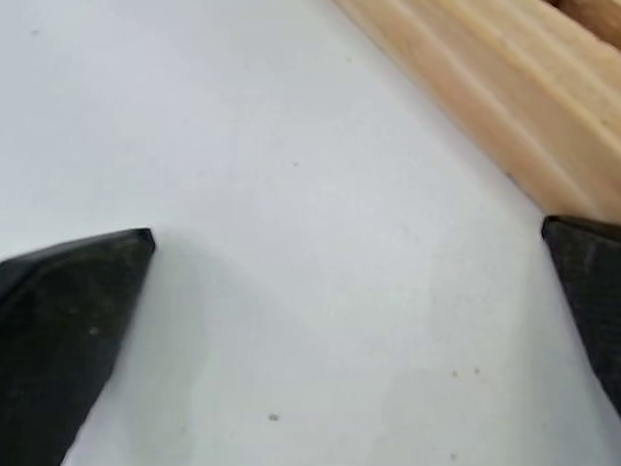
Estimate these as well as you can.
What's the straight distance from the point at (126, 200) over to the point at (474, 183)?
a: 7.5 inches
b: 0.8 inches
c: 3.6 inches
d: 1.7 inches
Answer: c
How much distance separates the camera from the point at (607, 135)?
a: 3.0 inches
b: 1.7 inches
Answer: a
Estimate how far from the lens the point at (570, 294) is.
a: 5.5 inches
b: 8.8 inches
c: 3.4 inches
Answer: c
